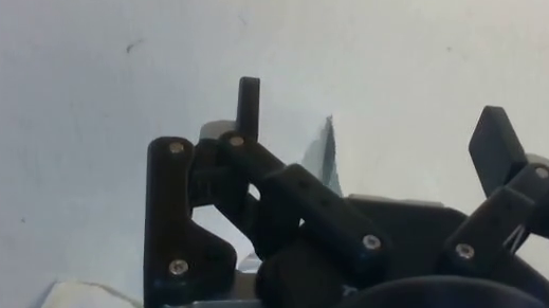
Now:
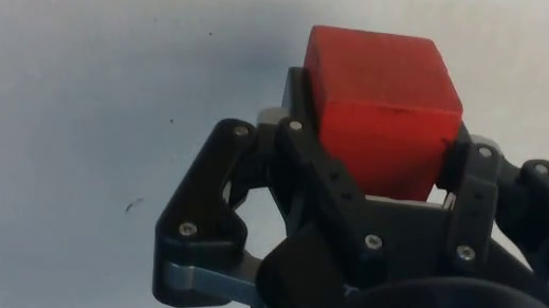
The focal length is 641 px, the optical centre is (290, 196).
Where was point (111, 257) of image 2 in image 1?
[112, 101]
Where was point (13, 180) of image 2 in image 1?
[25, 12]
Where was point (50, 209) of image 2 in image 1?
[58, 45]
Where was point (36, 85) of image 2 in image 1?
out of view
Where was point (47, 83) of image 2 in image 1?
out of view
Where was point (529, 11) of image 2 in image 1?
out of view
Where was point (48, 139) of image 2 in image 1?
out of view
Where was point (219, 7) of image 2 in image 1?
out of view
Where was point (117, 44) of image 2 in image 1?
out of view
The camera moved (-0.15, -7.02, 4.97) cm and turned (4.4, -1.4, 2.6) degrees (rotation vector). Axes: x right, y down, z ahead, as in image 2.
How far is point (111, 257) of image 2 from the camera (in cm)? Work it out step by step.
Same point in image 1: (112, 101)
Lens distortion: small
With the camera's turn undone = (112, 101) rotated by (-4.4, 1.4, -2.6) degrees = (127, 159)
Shift in y = 159 - 257 = -98 px
Pixels from centre = 159 - 196 = -37 px
Depth = (focal length * move down - pixels from centre * move ahead) / shift = (641 * (-7.02) - (-37) * 4.97) / (-98) = (-4499.82 - (-183.89)) / (-98) = -4315.93 / (-98) = 44.0 cm
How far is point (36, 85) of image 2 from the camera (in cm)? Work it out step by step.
Same point in image 1: out of view, so can't triangulate
Depth by eye ~ 35.0 cm
